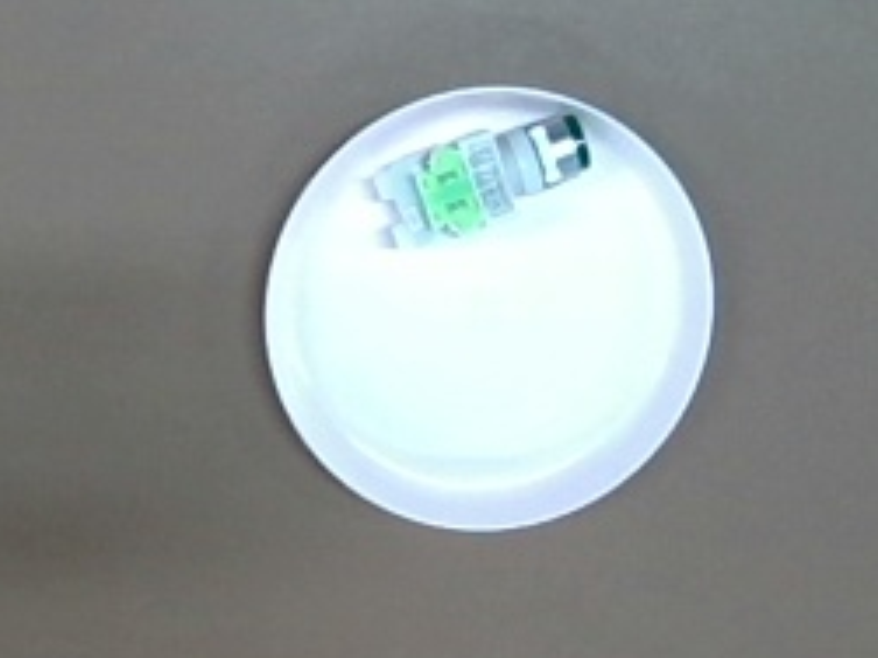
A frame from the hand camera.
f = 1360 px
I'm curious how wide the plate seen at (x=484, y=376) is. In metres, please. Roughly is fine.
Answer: 0.18 metres
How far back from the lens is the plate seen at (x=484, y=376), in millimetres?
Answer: 578 millimetres
